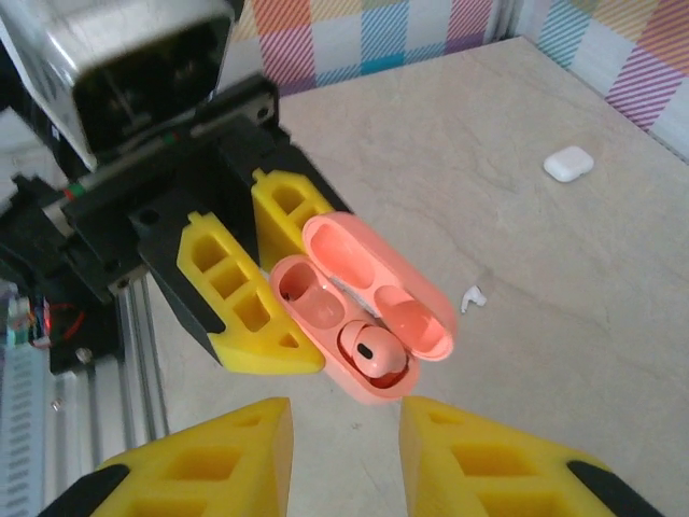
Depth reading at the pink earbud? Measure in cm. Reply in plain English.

Its depth is about 12.7 centimeters.

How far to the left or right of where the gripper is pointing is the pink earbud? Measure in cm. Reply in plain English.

For the pink earbud: 0.9 centimeters right.

